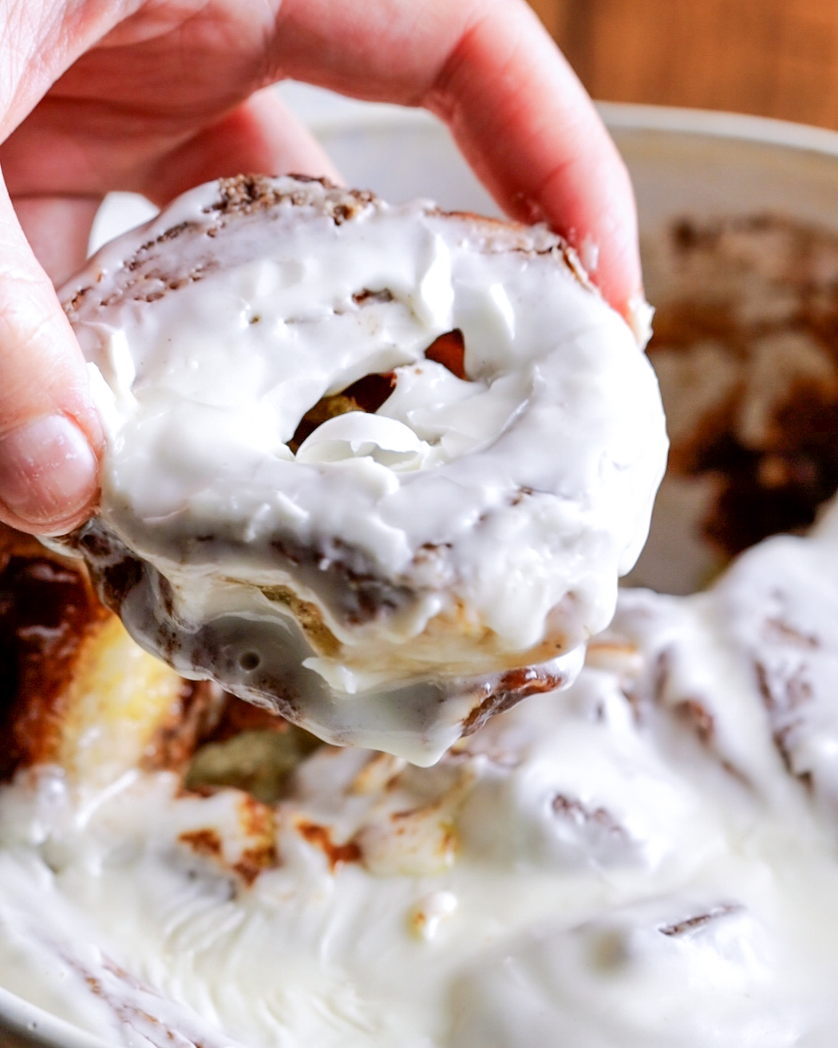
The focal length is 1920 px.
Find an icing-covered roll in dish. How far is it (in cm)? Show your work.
Location: (362, 452)
Edges: (86, 268), (606, 620)
Size in the image = sqrt((606 - 86)^2 + (620 - 268)^2) = 628 px
Actual size ≈ 8.0 cm
Distance from the camera = focal length * actual size / size in the image = 1920 * 8.0 / 628 = 24.5 cm
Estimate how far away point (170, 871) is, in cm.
28.1
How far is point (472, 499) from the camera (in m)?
0.232
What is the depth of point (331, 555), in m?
0.229
